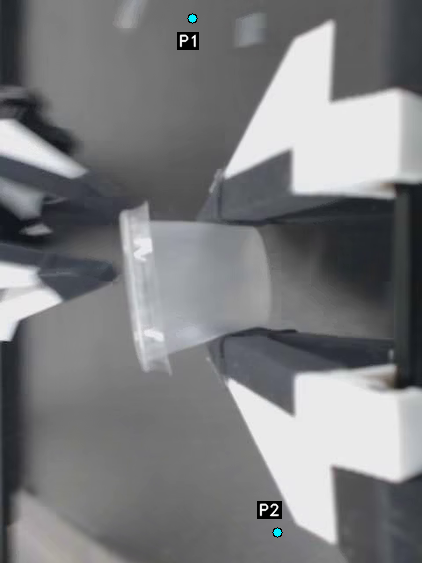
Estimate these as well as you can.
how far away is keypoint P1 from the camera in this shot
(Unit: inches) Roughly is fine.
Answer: Looks like 16 in.
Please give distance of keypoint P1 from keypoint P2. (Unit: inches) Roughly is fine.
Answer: 14 in
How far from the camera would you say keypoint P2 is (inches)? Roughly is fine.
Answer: 15 in or so.
